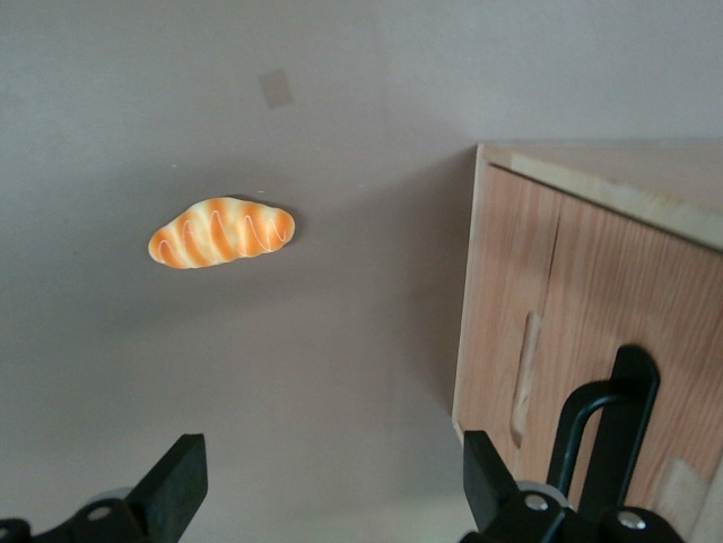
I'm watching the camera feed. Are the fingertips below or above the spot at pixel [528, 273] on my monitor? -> below
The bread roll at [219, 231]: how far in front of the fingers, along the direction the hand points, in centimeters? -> 24.9
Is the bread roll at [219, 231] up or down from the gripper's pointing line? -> up
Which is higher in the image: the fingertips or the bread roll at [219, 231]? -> the bread roll at [219, 231]
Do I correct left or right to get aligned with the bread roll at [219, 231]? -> left
